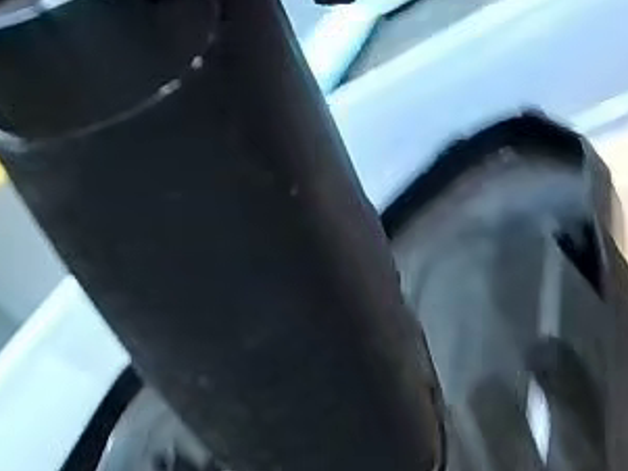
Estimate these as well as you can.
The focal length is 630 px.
Prompt: What is the depth value of pixel <176, 403>?
Response: That's 8.1 centimeters.

Prompt: Is the gap between the camera and pixel <268, 96> smaller than 10 centimeters?
Response: Yes

Prompt: Calculate the distance from pixel <145, 207> to pixel <157, 105>.
Response: I'd say 1.1 centimeters.

Prompt: Find the depth of pixel <145, 207>.
Response: I'd say 6.1 centimeters.

